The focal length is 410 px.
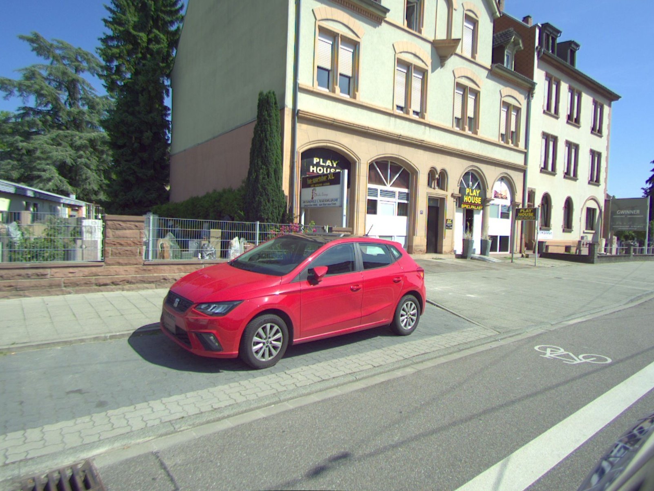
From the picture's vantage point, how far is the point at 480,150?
803 inches

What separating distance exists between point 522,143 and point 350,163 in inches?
498

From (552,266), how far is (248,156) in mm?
13832

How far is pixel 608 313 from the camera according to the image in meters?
8.81

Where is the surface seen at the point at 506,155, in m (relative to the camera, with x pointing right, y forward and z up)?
(9.30, 21.74, 4.50)

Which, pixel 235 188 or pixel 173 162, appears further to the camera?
pixel 173 162

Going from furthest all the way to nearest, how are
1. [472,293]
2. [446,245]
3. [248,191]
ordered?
[446,245] > [248,191] > [472,293]

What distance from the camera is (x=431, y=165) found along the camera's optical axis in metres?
18.0

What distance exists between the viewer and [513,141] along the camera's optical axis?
75.1 feet

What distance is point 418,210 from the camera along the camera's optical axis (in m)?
17.6

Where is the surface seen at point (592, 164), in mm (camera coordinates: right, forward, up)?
(18225, 29052, 5352)

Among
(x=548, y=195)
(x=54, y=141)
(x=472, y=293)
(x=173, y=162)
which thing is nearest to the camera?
(x=472, y=293)

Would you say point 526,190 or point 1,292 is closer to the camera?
point 1,292

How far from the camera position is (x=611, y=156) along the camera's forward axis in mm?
30750

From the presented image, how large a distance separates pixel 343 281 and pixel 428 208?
13940 mm

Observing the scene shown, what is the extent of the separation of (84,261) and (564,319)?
8868mm

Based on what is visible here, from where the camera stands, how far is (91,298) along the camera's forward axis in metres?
6.68

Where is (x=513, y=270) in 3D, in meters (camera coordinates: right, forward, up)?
(6.85, 15.44, -0.88)

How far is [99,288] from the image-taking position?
710 cm

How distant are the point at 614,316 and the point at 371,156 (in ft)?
32.0

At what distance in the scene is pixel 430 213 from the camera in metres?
18.6

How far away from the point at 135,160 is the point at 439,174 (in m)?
16.6

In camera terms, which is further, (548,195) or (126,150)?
(548,195)
